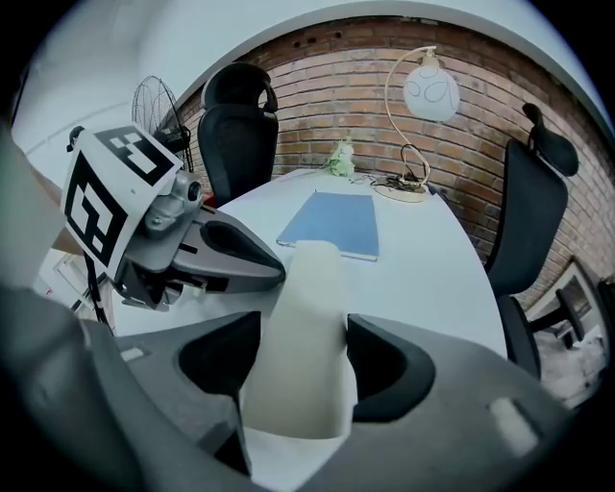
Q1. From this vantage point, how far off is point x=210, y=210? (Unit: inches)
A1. 5.3 in.

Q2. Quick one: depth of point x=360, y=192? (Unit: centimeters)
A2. 37.7 cm.

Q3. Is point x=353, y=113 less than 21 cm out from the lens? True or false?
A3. False.

